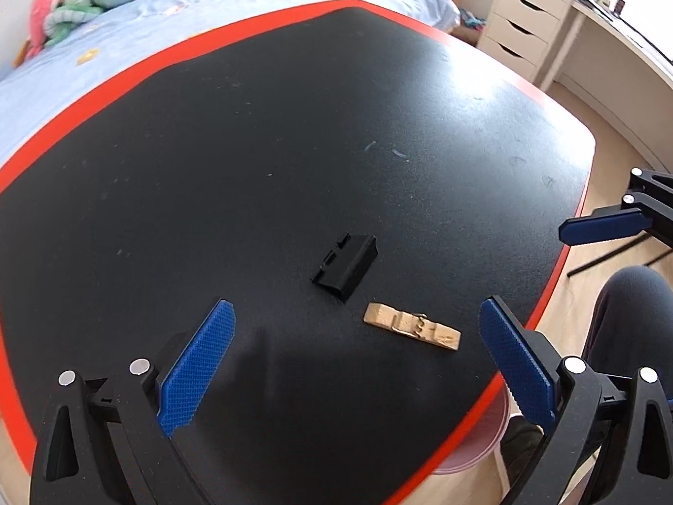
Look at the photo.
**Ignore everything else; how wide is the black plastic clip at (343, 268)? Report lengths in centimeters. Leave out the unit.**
2.6

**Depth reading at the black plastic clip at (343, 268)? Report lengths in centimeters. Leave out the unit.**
17.3

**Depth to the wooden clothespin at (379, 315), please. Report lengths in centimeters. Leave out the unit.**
16.5

